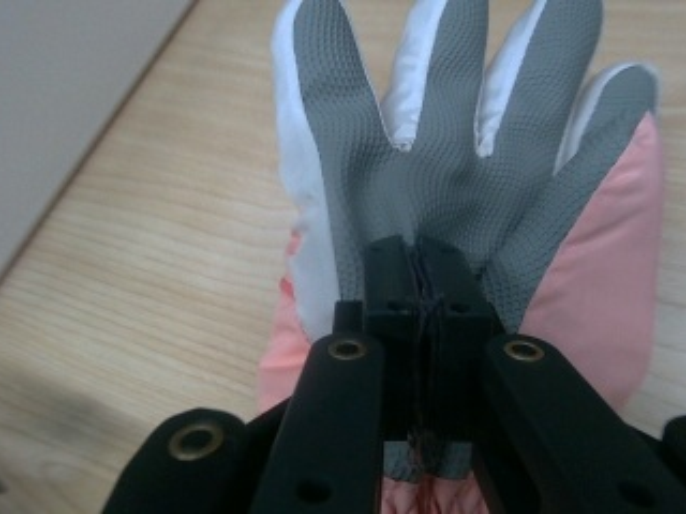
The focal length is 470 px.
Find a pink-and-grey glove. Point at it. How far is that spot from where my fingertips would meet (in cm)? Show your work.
Where the fingertips would meet: at (398, 292), depth ~ 11.2 cm
Pink-and-grey glove: at (500, 163), depth ~ 13.5 cm
Ahead = object depth - fingertip depth = 13.5 - 11.2 = 2.3 cm
Right of the fingertips ~ 3.2 cm
Down from the fingertips ~ -3.6 cm
Distance = sqrt(ahead**2 + right**2 + down**2) = sqrt(2.3**2 + 3.2**2 + (-3.6)**2) = 5.3 cm
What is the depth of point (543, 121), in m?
0.136
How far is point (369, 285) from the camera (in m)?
0.089
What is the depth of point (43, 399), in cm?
18.8
